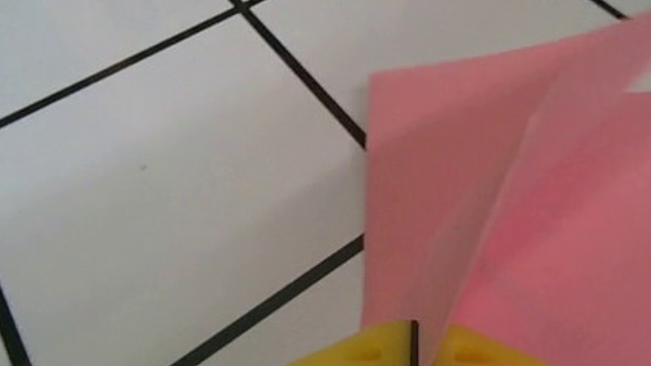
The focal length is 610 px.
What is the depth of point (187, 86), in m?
0.190
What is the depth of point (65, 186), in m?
0.168
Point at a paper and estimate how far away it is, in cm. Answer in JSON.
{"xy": [541, 210], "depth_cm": 16.0}
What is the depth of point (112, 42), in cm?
20.2
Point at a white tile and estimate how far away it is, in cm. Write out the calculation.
Location: (187, 184)
Edge pixels: (7, 293), (343, 131)
Apparent size = sqrt((343 - 7)**2 + (293 - 131)**2) = 373 px
Actual size ~ 9.5 cm
Distance from the camera = focal length * actual size / apparent size = 610 * 9.5 / 373 = 15.5 cm
